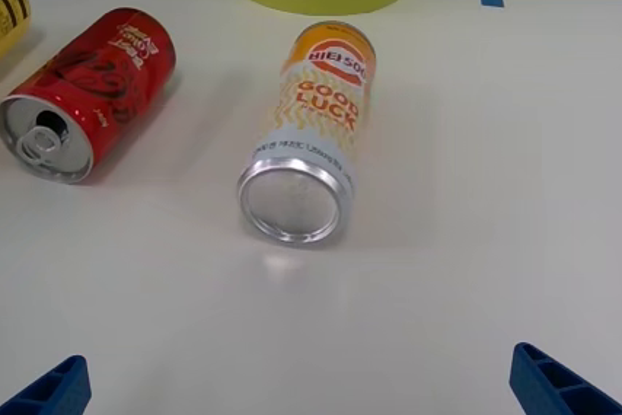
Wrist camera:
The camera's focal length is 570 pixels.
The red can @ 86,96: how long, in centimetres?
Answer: Maybe 11.1 centimetres.
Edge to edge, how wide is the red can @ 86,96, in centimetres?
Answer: 5.2 centimetres wide.
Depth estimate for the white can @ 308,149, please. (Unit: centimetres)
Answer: Approximately 24.4 centimetres.
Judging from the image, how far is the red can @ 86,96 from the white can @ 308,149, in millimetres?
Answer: Around 116 millimetres, point to point.
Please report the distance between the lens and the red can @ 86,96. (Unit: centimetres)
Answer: Roughly 27.8 centimetres.
